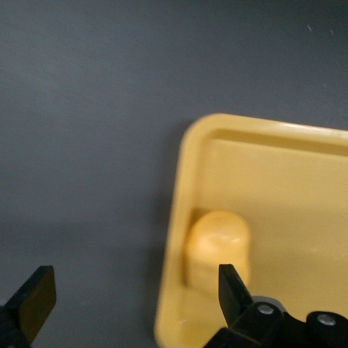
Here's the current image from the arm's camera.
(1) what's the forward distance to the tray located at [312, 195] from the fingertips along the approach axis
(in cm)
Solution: ~14.5 centimetres
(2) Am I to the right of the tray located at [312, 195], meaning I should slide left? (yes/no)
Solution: No
